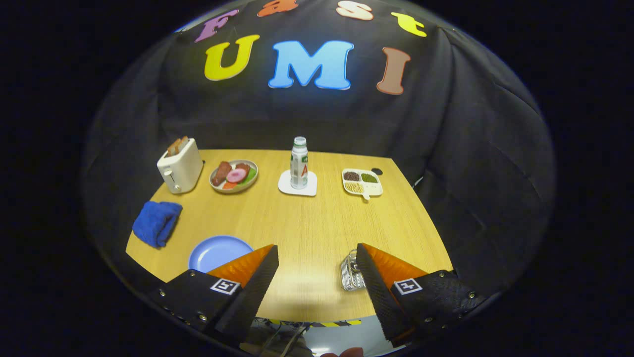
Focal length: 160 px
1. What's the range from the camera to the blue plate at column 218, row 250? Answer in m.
That's 0.287 meters.
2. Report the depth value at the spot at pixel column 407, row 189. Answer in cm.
Somewhere near 60.0 centimeters.
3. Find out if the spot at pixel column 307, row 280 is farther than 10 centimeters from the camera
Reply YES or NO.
YES.
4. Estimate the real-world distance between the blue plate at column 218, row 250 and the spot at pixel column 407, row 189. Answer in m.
That's roughly 0.703 meters.
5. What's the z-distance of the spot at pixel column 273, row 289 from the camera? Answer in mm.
It's 248 millimeters away.
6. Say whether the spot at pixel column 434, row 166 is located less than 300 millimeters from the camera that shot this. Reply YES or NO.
NO.
